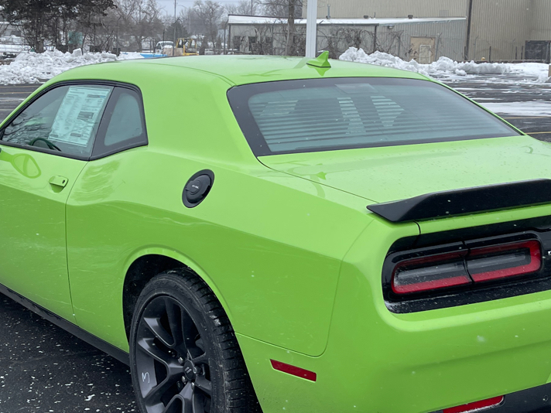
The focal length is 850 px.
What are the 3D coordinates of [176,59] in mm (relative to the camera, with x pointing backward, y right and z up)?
(-3845, -447, 666)

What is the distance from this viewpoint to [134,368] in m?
3.21

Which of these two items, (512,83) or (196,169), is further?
(512,83)

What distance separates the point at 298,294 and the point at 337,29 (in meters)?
52.6

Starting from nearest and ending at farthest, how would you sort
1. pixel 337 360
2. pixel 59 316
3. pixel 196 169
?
pixel 337 360, pixel 196 169, pixel 59 316

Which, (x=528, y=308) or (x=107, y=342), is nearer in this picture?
(x=528, y=308)

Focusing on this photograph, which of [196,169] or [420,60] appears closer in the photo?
[196,169]

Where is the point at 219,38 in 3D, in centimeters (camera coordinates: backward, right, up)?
(-7408, -490, 1477)

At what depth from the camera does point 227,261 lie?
2.71m

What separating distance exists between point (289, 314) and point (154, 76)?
1525mm

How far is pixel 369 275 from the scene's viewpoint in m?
2.32

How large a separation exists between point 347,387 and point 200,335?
0.65 meters

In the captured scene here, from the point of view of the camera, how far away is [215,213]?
280 cm

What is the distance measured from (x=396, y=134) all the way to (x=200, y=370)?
4.17 ft

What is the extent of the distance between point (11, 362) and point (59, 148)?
3.44 feet

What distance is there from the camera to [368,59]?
125ft

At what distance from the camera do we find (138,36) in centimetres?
7268

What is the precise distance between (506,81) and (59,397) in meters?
32.4

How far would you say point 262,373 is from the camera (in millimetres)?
2651

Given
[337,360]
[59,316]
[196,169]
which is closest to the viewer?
[337,360]

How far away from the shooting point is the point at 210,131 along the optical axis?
316 cm

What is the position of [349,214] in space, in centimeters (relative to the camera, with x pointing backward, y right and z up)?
(-243, 21, -2)

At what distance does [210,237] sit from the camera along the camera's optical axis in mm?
2782
